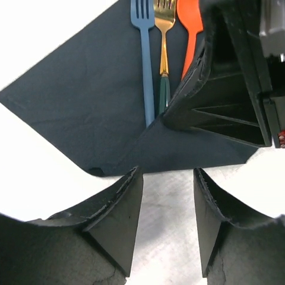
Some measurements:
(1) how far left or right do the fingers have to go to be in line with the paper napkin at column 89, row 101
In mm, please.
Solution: 72 mm to the left.
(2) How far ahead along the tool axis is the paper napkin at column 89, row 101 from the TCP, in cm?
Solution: Roughly 7.4 cm.
